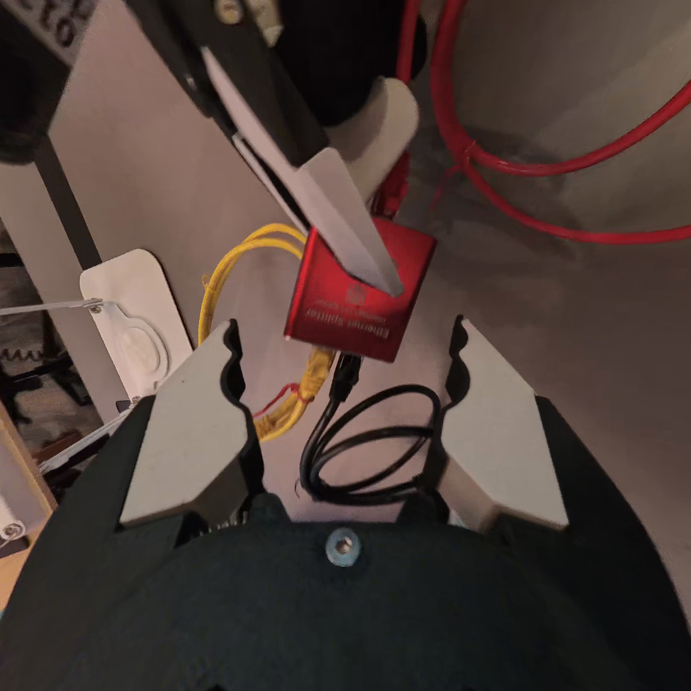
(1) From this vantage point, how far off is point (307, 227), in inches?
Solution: 6 in.
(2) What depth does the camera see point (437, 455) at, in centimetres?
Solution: About 7 cm.
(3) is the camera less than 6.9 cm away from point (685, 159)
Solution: No
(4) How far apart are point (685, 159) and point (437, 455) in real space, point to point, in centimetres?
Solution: Best guess: 21 cm.
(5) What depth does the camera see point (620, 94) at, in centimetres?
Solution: Maybe 15 cm.
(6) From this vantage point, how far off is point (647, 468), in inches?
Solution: Approximately 8 in.
